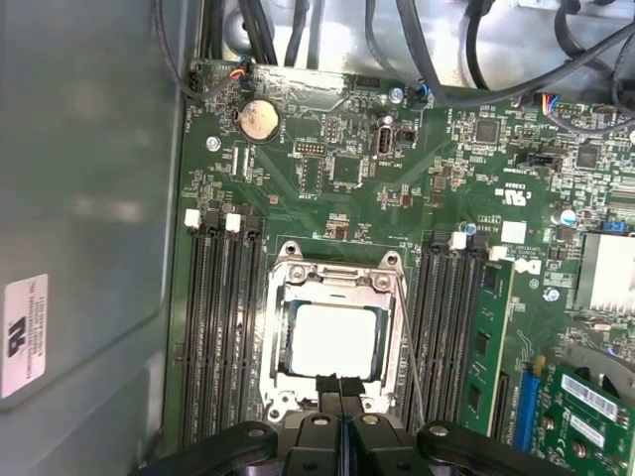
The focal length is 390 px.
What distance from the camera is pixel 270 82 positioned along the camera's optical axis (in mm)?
210

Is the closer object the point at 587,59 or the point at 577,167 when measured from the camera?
the point at 587,59

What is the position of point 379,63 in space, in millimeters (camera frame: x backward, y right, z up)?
(-223, 35, 102)

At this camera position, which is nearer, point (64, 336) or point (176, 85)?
point (64, 336)

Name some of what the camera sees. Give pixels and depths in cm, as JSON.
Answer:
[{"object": "motherboard", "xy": [327, 198], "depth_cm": 21.6}, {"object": "cpu", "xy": [332, 340], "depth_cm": 21.4}]

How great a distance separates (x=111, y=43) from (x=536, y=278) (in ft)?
0.764

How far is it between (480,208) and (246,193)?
0.130 metres

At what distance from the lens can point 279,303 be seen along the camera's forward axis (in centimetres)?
21.6

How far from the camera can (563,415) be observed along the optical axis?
19.4cm

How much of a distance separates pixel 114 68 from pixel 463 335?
209 mm

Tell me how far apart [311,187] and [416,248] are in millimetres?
67

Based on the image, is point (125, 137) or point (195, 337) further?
point (195, 337)

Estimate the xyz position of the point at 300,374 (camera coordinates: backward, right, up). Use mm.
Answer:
(-216, -10, -73)

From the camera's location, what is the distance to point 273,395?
22.1 centimetres

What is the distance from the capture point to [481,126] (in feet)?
0.704

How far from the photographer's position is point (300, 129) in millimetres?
212

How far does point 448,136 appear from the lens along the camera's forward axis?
0.704 ft

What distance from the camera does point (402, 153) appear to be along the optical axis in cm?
21.5
